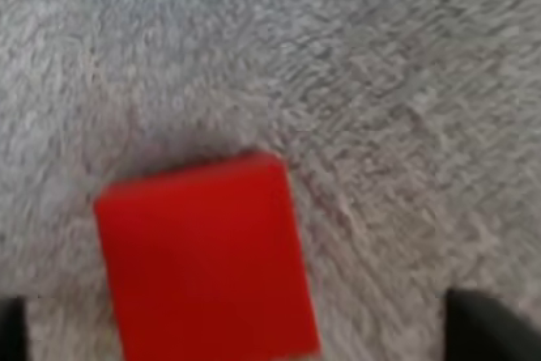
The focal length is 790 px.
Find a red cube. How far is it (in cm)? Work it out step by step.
Location: (204, 268)
Edge pixels: (110, 289), (301, 250)
Span in pixels = √((301 - 110)² + (289 - 250)²) = 195 px
Actual span ≈ 3.9 cm
Distance from the camera = focal length · actual span / span in pixels = 790 · 3.9 / 195 = 15.8 cm
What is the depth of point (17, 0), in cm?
19.7
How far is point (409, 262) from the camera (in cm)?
20.2
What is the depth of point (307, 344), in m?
0.16
